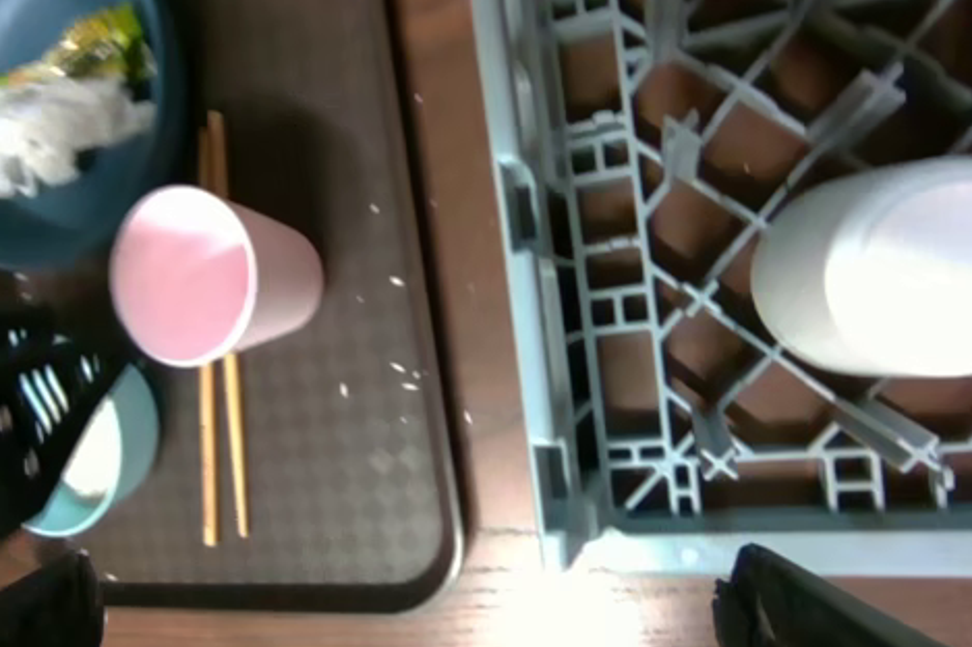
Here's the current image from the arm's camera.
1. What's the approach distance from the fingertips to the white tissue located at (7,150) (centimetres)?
32.8 centimetres
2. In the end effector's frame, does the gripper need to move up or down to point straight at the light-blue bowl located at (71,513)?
down
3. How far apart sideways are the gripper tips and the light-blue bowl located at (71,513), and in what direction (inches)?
left: 8.0 inches
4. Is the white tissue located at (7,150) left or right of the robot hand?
left
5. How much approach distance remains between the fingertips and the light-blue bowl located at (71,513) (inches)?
10.3 inches
